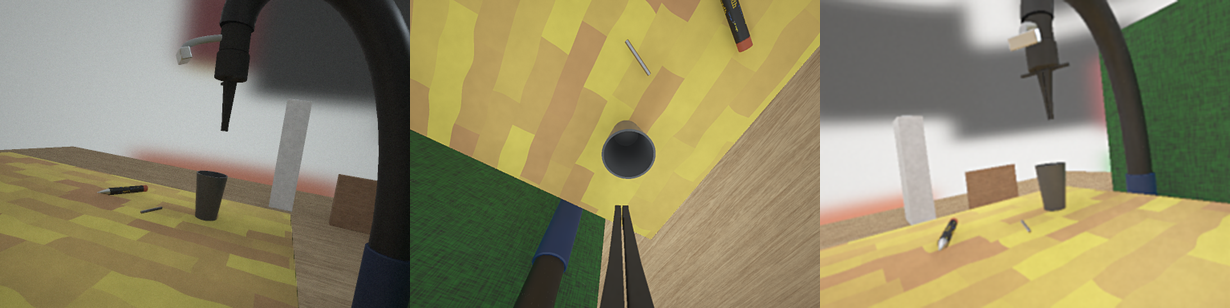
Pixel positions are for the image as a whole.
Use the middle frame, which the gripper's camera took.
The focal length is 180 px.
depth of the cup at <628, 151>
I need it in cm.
Close to 34cm.
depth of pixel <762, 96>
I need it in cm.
Close to 32cm.
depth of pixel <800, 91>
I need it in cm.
Close to 99cm.
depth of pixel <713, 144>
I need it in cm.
Close to 36cm.
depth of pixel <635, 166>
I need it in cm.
Close to 29cm.
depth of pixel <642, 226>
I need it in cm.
Close to 44cm.
